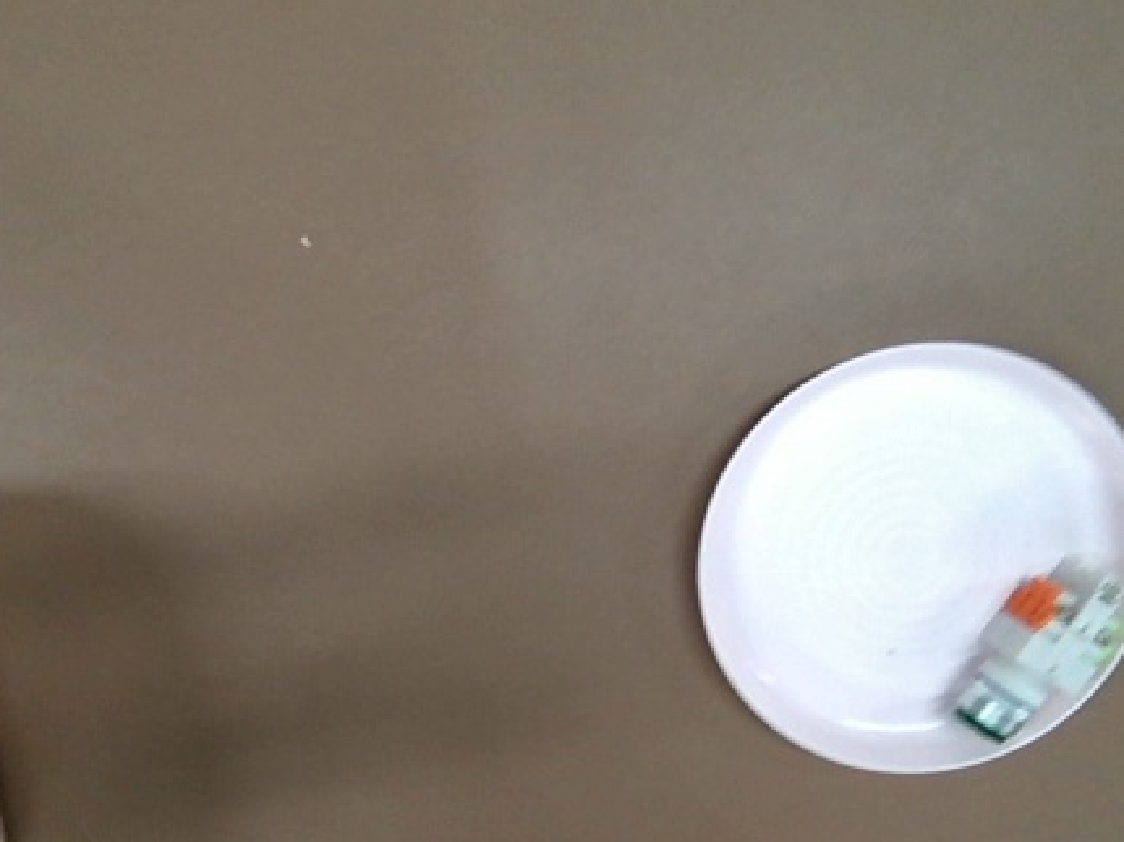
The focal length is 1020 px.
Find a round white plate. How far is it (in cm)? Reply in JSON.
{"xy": [926, 479], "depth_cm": 42.9}
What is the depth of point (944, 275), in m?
0.41
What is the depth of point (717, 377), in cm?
43.2
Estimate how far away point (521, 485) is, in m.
0.45
